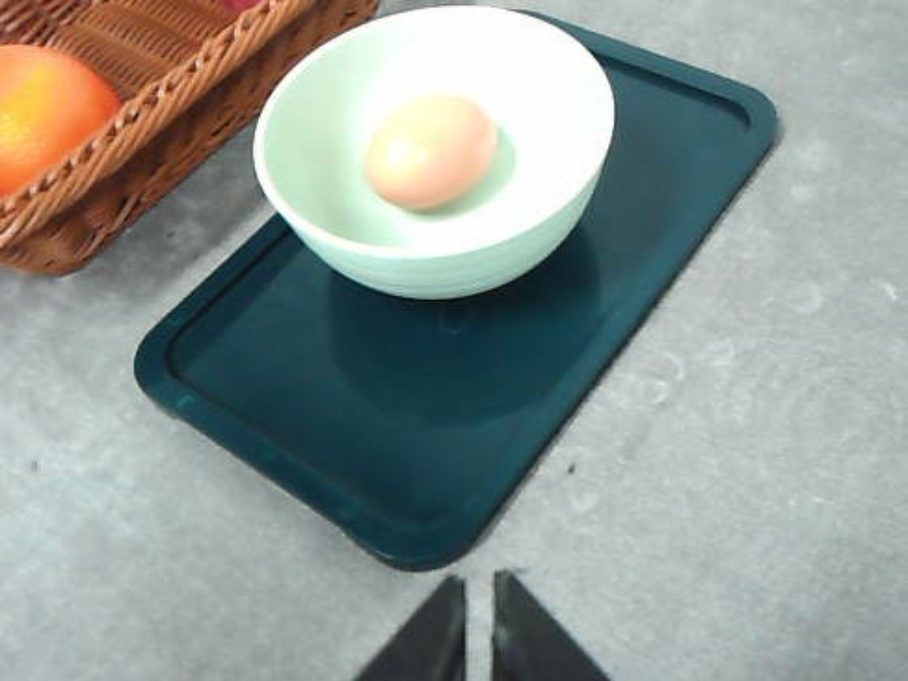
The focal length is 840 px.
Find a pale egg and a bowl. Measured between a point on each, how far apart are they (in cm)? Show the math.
Pale egg: pixel (430, 151), depth ≈ 33.2 cm
Bowl: pixel (529, 75), depth ≈ 34.2 cm
Gap in the image plane ≈ 5.2 cm
Depth gap = 34.2 − 33.2 = 1.0 cm
Total distance = √(gap in the image plane² + depth gap²) = √(5.2² + 1.0²) = 5.3 cm
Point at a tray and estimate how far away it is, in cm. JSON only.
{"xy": [397, 412], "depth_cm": 31.5}
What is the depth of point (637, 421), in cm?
30.8
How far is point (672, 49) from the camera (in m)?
0.412
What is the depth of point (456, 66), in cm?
35.2
